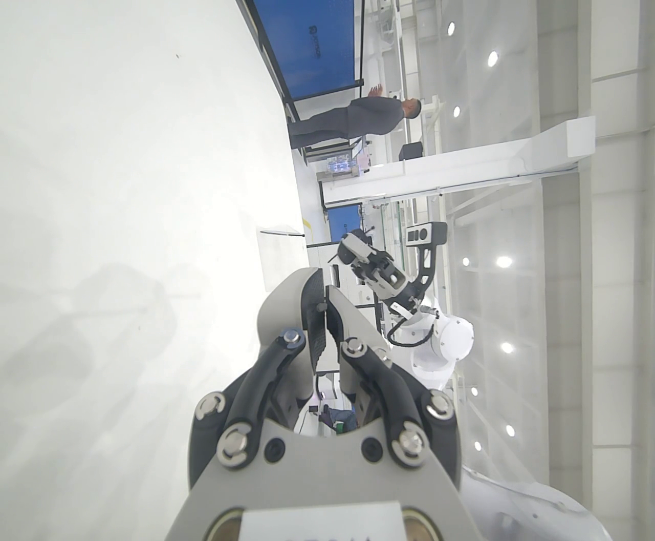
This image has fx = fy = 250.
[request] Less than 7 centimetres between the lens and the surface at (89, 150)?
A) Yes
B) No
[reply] B
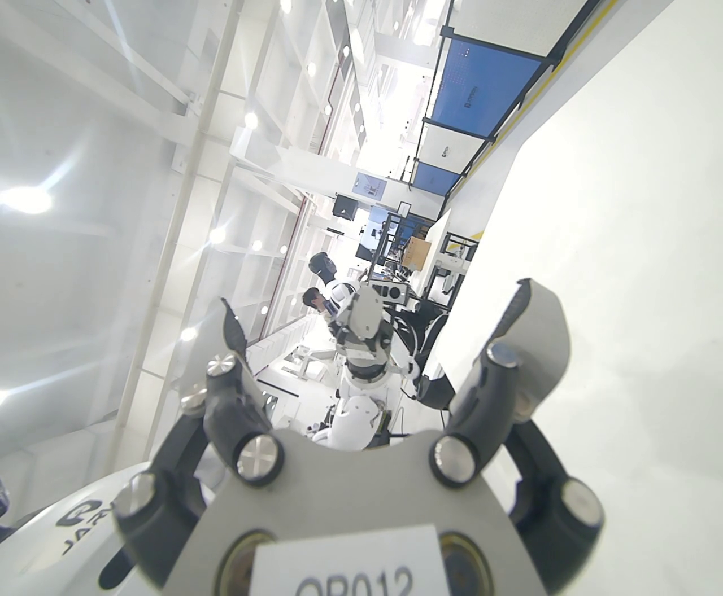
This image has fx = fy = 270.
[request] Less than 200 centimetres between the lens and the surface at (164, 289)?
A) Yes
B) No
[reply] B
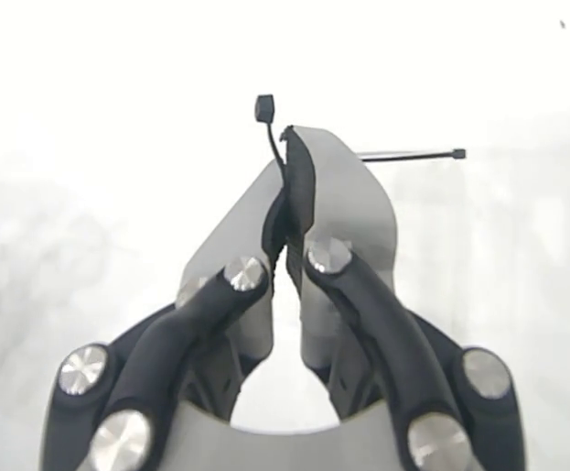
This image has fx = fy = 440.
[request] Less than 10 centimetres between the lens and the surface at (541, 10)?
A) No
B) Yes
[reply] A
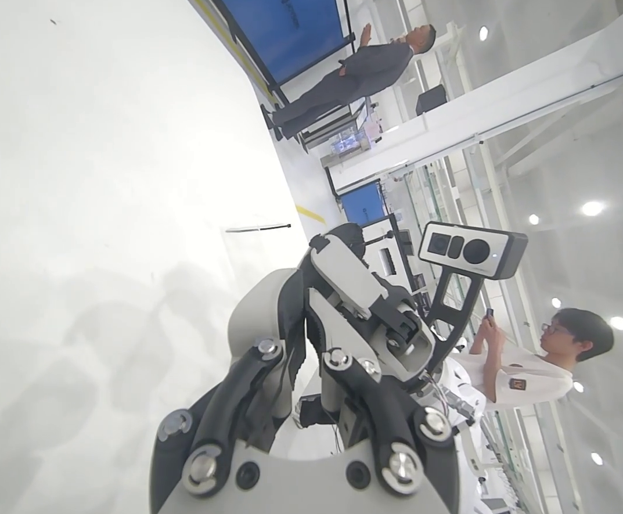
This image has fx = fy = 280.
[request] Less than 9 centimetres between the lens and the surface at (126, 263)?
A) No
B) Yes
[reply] A
